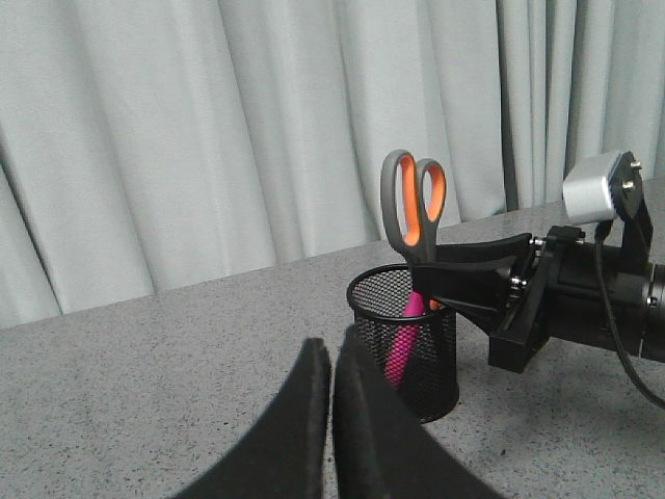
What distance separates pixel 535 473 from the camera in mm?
350

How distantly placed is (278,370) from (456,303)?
209mm

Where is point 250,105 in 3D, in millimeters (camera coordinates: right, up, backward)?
(-101, 152, -631)

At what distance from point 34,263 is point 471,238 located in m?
0.55

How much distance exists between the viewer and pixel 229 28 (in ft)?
1.95

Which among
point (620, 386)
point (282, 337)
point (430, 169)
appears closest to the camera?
point (430, 169)

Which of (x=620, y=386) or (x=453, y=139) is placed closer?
(x=620, y=386)

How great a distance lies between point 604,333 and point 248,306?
397mm

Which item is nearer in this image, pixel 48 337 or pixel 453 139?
pixel 48 337

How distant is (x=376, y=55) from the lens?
642 millimetres

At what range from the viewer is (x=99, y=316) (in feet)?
1.97

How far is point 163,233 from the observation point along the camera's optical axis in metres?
0.65

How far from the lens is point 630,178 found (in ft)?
0.90

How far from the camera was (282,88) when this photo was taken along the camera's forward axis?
0.62m

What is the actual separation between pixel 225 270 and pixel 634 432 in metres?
0.47

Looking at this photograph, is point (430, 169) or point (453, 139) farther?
point (453, 139)

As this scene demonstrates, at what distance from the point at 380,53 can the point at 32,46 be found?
0.38m

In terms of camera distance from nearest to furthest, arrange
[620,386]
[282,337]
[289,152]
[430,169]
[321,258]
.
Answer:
[430,169], [620,386], [282,337], [289,152], [321,258]

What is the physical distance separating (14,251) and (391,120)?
469 millimetres

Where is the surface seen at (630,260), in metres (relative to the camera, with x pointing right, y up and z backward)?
(0.165, -0.018, -0.287)

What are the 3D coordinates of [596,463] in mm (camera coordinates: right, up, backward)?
(180, -160, -352)

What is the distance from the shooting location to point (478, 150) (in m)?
0.77

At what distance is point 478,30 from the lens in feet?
2.31
